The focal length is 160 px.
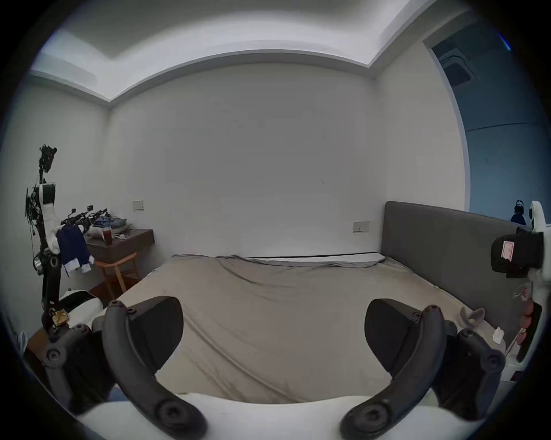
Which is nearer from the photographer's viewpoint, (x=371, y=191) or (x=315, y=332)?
(x=315, y=332)

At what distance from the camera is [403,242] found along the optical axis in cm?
105.9

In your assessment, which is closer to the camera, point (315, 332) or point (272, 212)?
point (315, 332)

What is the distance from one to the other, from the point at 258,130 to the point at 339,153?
0.717 meters

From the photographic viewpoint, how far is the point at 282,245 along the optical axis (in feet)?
4.581

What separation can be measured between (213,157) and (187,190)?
1.222ft

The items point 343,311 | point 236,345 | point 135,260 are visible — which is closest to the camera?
point 236,345

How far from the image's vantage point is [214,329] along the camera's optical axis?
567 mm

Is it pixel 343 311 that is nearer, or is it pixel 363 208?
pixel 343 311

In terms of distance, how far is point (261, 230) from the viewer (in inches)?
54.00

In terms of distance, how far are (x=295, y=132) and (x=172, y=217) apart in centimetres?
134.7

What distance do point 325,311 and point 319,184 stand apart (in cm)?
97.2

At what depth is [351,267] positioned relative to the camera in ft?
3.747

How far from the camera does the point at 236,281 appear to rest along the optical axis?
98.4 centimetres

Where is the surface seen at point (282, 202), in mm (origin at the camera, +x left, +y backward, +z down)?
(-53, -1332, -148)

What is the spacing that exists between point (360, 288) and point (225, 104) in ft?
5.831

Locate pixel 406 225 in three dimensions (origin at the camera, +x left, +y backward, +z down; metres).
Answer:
(-1.039, -1.025, 0.039)

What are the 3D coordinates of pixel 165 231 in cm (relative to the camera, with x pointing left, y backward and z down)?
(107.8, -136.4, 11.0)

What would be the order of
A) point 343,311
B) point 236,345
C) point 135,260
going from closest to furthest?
point 236,345 < point 343,311 < point 135,260

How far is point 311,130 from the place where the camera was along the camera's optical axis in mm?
1223

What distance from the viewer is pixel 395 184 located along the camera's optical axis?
126.6cm

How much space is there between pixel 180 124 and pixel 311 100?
1.218 metres

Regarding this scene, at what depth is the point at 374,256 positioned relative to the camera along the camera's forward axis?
1.321 metres
